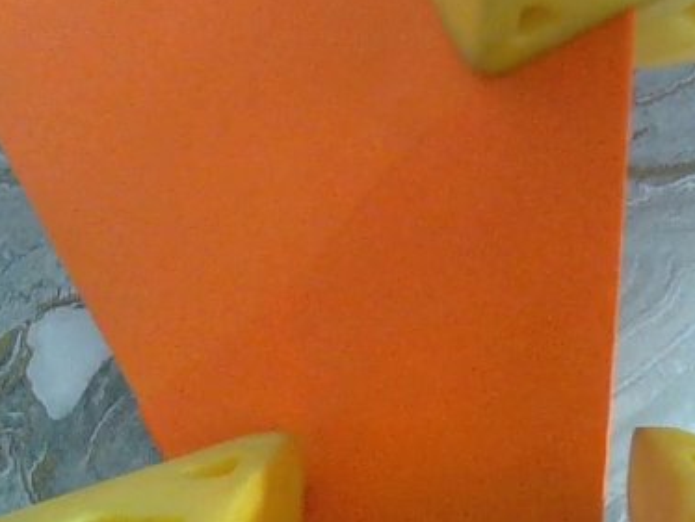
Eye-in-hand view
Operator: The spot at pixel <461, 90> is how far from the camera? Answer in inches.
Robot: 3.3 inches
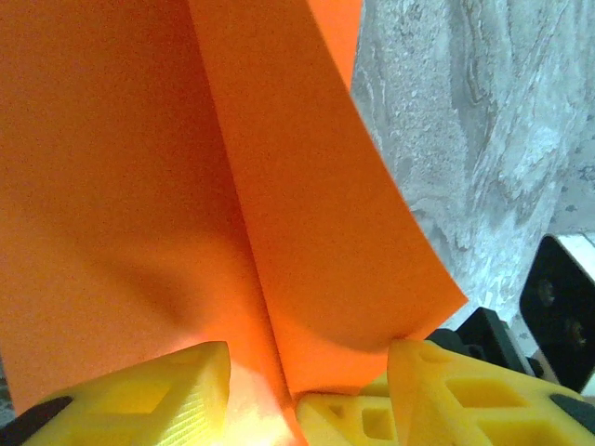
Operator: The spot at pixel <70, 114> is how far from the camera? Answer in inches.
Robot: 2.6 inches
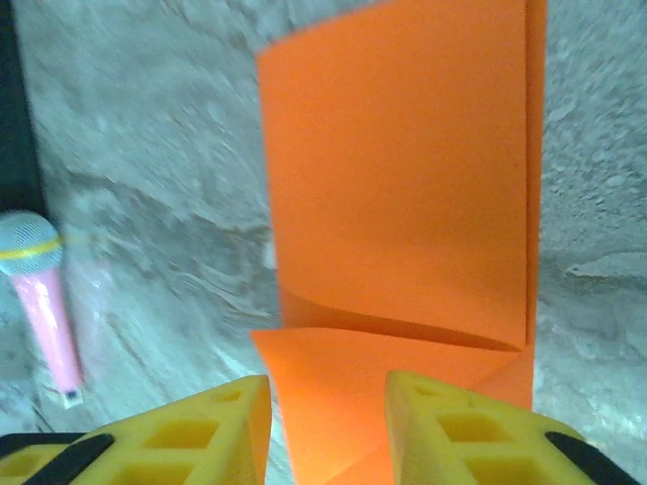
Operator: The spot at pixel <197, 310> is how far from the camera? Answer in inches.
Robot: 8.9 inches
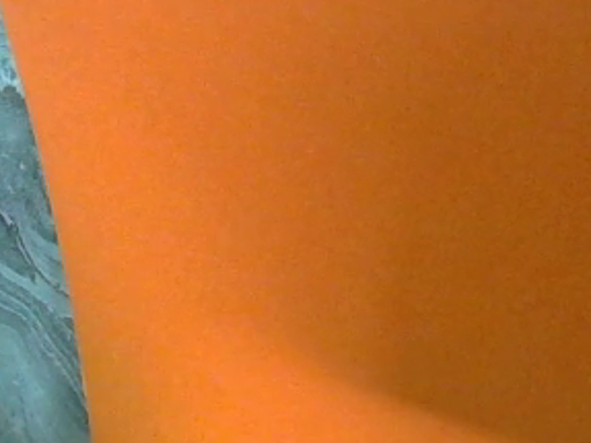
Operator: The spot at pixel <458, 293> is how far from the camera? Answer in inches.
Robot: 3.7 inches
